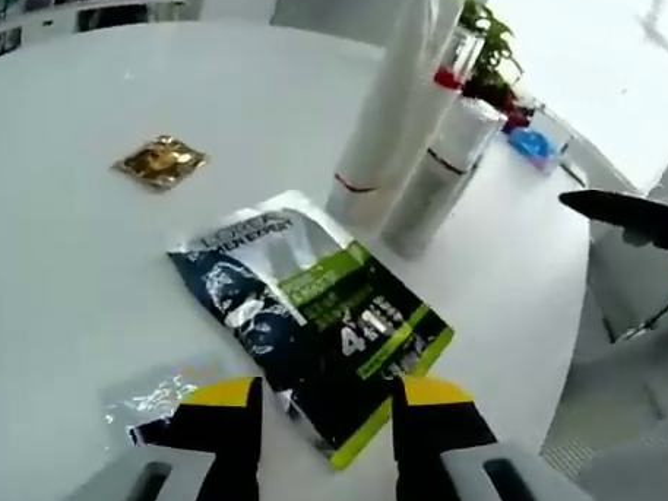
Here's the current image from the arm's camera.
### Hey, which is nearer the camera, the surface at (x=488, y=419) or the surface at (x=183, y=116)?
surface at (x=488, y=419)

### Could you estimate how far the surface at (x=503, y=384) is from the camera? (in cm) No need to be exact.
18

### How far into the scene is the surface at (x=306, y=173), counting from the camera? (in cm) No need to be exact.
26

